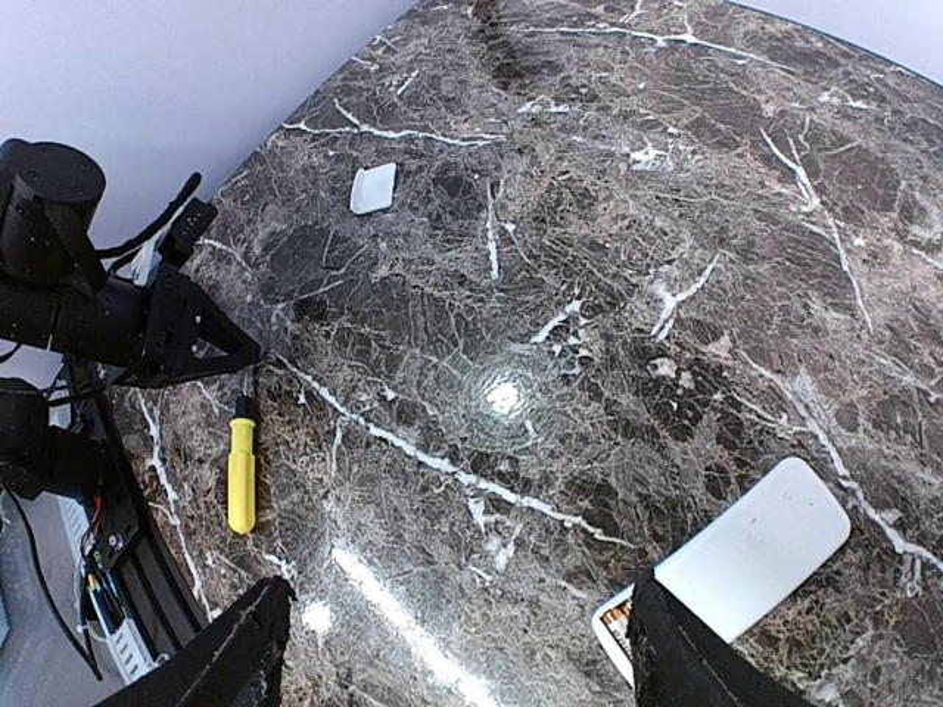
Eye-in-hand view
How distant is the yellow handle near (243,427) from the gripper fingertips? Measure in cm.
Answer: Looks like 29 cm.
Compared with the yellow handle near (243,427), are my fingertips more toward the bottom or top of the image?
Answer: The fingertips are nearer the bottom of the image than the yellow handle near (243,427).
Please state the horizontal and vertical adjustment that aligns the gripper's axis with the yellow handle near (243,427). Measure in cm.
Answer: Move the gripper 15 cm left and 11 cm down.
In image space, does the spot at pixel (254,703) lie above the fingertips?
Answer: No.
